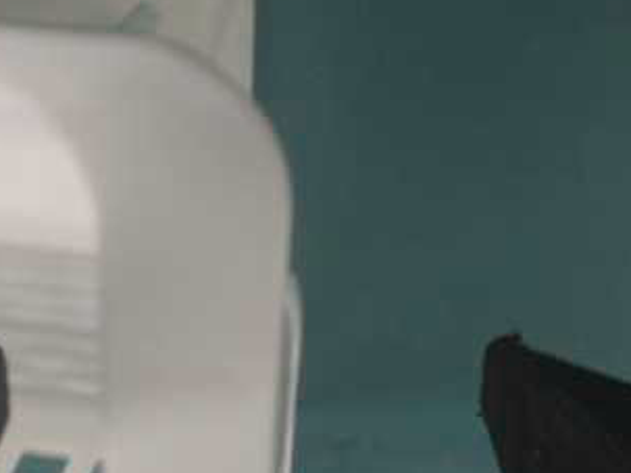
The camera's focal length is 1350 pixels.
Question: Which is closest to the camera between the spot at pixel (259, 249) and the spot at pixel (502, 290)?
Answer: The spot at pixel (259, 249)

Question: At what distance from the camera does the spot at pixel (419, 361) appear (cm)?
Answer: ~25.7cm

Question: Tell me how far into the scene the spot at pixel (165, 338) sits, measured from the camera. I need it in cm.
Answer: ~11.9cm

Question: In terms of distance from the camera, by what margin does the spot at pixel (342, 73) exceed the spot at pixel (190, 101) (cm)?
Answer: ~12.7cm

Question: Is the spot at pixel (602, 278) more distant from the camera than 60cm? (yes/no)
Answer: No

